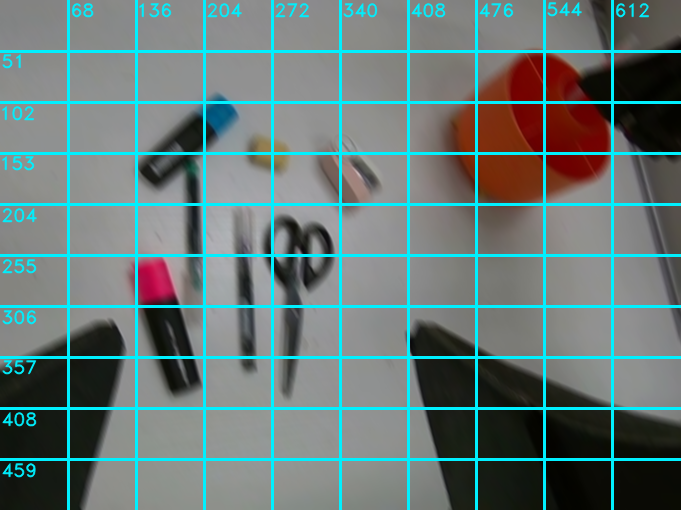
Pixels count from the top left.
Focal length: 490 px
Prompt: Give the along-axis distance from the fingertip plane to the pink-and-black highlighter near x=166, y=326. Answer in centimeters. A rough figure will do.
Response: 13 cm.

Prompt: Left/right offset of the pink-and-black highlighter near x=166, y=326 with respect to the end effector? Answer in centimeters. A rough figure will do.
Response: 8 cm left.

